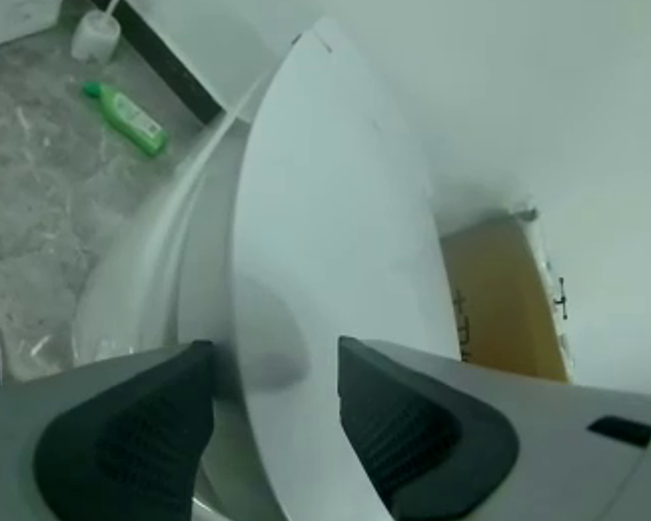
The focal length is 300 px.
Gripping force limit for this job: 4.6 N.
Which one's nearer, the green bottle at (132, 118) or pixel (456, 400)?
pixel (456, 400)
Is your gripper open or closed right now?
My gripper is open.
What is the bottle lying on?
The bottle is lying on the floor.
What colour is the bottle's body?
Green
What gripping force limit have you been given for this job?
My gripping force limit for this job is 4.6 N.
